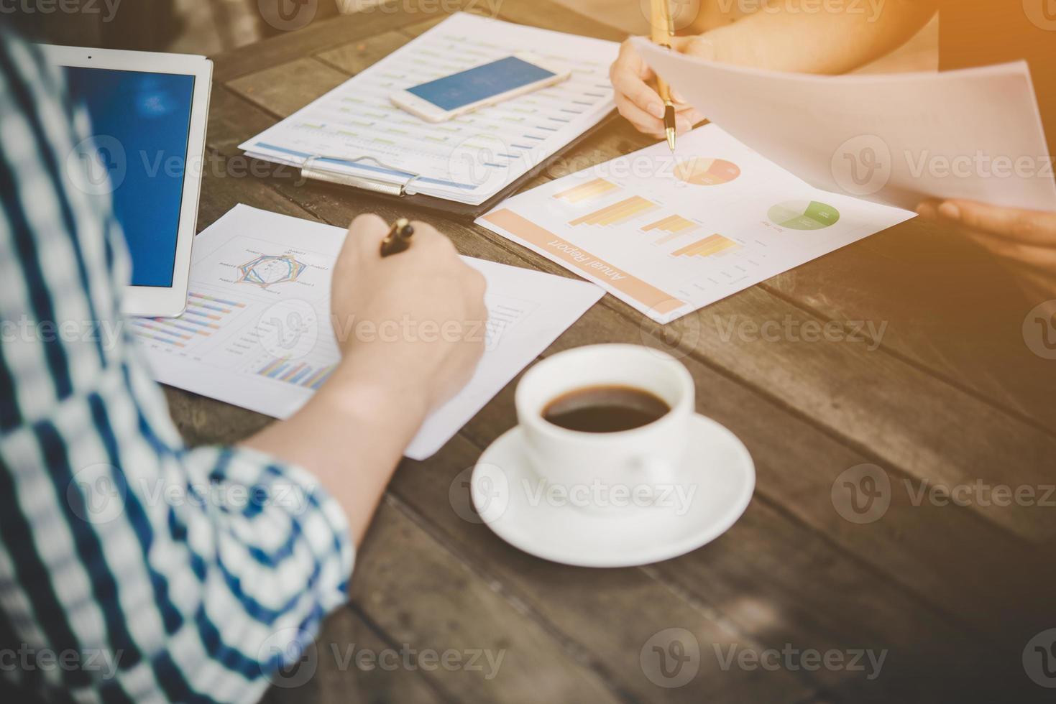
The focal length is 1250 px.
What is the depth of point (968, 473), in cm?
65.8
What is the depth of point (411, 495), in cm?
66.1
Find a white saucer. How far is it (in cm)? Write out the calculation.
Position in the image: (618, 526)
Edges: (479, 512), (751, 495)
Size in the image = √((751 - 479)² + (512 - 495)²) = 273 px
True size ≈ 13.7 cm
Distance = focal length × true size / size in the image = 1250 × 13.7 / 273 = 62.7 cm
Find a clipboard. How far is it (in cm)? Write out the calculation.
Position in the image: (430, 200)
Edges: (303, 177), (616, 116)
Size in the image = √((616 - 303)² + (177 - 116)²) = 319 px
True size ≈ 22.5 cm
Distance = focal length × true size / size in the image = 1250 × 22.5 / 319 = 88.2 cm
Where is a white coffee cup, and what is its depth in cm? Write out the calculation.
Position in the image: (608, 450)
Edges: (517, 416), (686, 433)
Size in the image = √((686 - 517)² + (433 - 416)²) = 170 px
True size ≈ 8.4 cm
Distance = focal length × true size / size in the image = 1250 × 8.4 / 170 = 61.8 cm
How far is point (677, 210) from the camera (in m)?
0.854
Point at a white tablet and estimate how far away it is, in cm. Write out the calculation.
Position in the image: (143, 159)
Edges: (126, 53), (168, 315)
Size in the image = √((168 - 126)² + (315 - 53)²) = 265 px
True size ≈ 17.6 cm
Distance = focal length × true size / size in the image = 1250 × 17.6 / 265 = 83.0 cm
